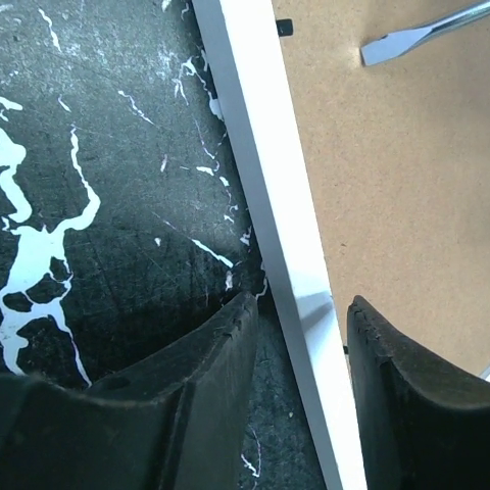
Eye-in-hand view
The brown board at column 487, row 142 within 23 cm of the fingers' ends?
Yes
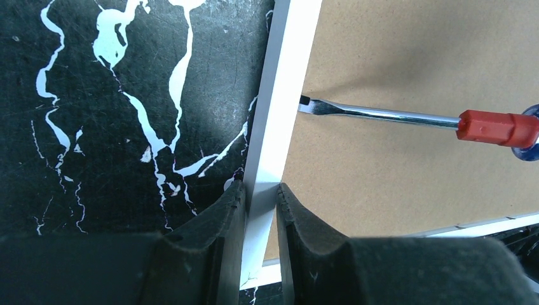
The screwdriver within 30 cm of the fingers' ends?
Yes
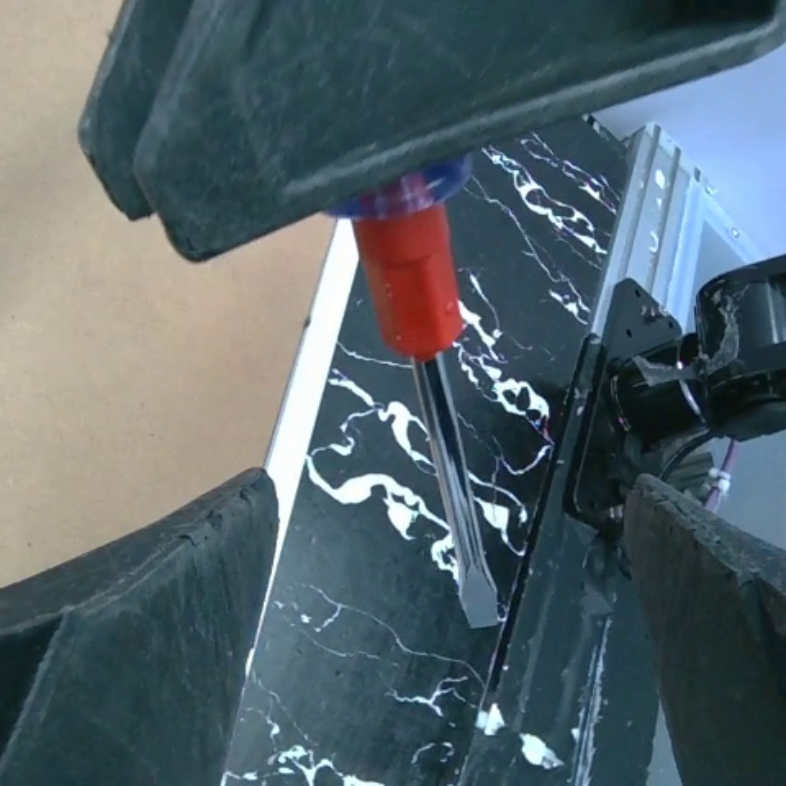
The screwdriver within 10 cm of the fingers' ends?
Yes
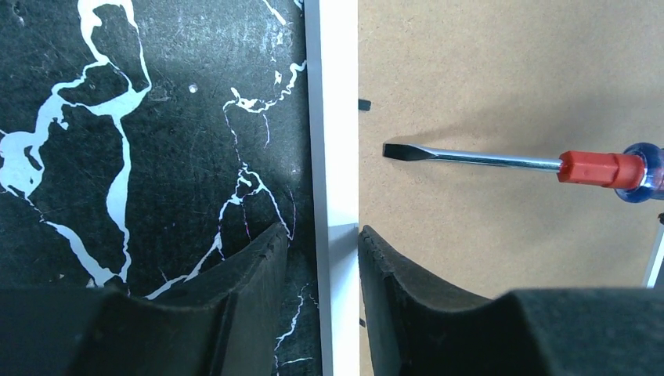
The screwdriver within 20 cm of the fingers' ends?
Yes
